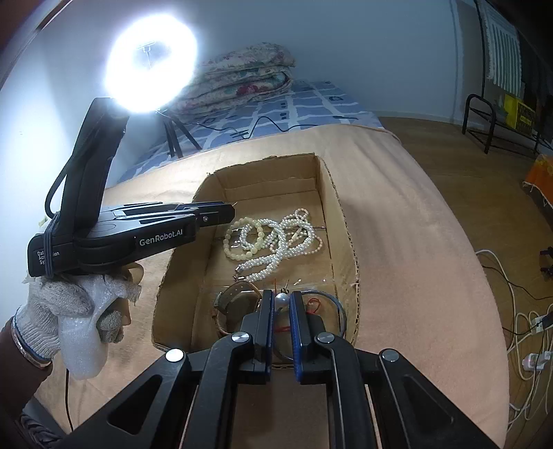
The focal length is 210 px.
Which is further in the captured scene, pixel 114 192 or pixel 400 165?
pixel 114 192

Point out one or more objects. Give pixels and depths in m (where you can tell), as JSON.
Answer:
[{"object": "watch", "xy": [235, 301], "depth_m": 0.216}, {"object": "pearl necklaces", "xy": [277, 238]}, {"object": "silvery pearl earring", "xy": [281, 299]}]

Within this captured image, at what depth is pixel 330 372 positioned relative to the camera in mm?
63

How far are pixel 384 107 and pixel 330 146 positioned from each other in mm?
1427

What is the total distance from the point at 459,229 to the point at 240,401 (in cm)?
35.3

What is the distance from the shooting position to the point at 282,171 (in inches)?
12.00

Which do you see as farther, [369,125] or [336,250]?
[369,125]

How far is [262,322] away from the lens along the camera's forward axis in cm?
8.9

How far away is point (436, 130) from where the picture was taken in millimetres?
1122

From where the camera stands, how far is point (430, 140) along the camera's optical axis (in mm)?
1032

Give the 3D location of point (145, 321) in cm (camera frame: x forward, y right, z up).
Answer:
(23.1, -17.8, -10.8)

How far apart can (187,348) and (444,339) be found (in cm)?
26.8

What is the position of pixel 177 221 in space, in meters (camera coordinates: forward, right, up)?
(0.118, -0.060, 0.011)

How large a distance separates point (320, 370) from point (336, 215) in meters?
0.174

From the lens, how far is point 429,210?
25.6 centimetres

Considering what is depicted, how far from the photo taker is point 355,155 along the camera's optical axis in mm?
376

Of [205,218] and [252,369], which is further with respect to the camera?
[205,218]

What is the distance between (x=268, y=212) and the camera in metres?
0.305
